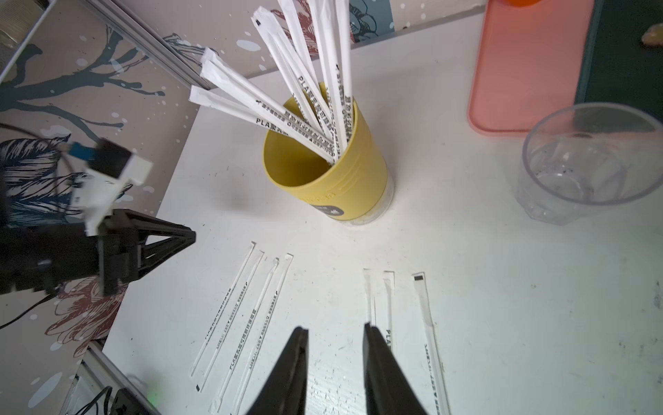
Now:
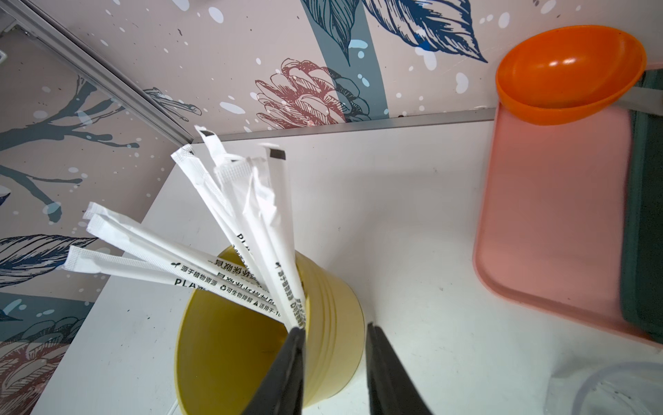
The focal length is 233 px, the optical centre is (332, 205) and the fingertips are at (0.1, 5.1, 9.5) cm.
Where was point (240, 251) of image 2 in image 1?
[298, 98]
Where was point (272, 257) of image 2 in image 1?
[334, 57]
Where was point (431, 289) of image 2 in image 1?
[434, 146]
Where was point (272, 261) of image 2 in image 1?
[334, 61]
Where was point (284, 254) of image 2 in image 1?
[344, 57]
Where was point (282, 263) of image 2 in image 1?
[340, 65]
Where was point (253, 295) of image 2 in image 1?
[308, 133]
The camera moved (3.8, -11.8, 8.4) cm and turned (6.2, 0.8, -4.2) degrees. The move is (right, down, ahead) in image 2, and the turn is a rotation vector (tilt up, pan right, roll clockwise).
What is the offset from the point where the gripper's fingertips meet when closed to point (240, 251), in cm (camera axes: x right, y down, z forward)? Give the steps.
Match in image 1: (298, 98)
Lens distortion: small, but non-square pixels can throw off triangulation
Depth by eye ≈ 18.2 cm
Right of the camera ≈ -7.2 cm
Down from the camera ≈ 3.4 cm
From the fingertips = (right, down, depth) - fingertips = (-7.2, 3.4, 18.2) - (0.1, 5.1, 9.5) = (-7.3, -1.7, 8.7) cm
Between the fingers? no
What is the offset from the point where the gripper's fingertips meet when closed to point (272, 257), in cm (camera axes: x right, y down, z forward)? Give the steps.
Match in image 1: (334, 57)
Lens distortion: small, but non-square pixels can throw off triangulation
Depth by eye ≈ 12.4 cm
Right of the camera ≈ -3.2 cm
Down from the camera ≈ 2.6 cm
From the fingertips = (right, down, depth) - fingertips = (-3.2, 2.6, 12.4) - (0.1, 5.1, 9.5) = (-3.3, -2.5, 2.9) cm
Between the fingers? no
